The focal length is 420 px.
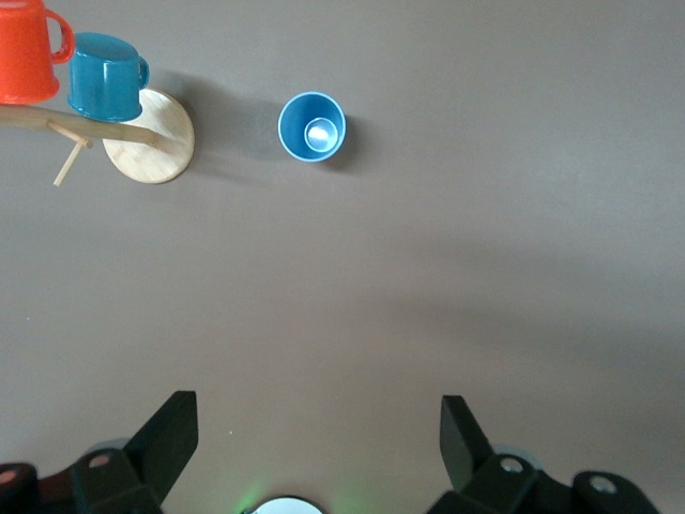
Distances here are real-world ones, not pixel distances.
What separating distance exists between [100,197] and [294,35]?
371 millimetres

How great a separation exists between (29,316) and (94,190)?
243mm

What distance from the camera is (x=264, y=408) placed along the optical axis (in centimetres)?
67.8

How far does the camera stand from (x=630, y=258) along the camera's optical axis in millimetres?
597

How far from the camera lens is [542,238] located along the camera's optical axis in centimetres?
59.8

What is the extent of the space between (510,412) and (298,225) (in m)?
0.447

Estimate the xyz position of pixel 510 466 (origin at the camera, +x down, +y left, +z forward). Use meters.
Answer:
(0.053, -0.043, 0.107)

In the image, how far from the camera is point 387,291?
2.054ft

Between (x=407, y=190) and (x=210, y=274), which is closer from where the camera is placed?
(x=407, y=190)

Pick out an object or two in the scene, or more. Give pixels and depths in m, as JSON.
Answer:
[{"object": "blue cup", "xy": [311, 127], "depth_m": 0.574}]

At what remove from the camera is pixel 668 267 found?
59.7 centimetres

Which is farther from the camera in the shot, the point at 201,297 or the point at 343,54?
the point at 201,297

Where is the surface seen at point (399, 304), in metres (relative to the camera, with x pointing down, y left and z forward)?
(0.065, -0.082, 0.629)

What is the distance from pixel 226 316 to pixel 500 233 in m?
0.432

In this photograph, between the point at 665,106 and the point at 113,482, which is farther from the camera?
the point at 665,106

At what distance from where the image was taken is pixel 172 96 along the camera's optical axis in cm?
58.1

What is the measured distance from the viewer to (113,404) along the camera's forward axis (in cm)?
69.1

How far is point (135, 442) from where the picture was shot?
117 millimetres
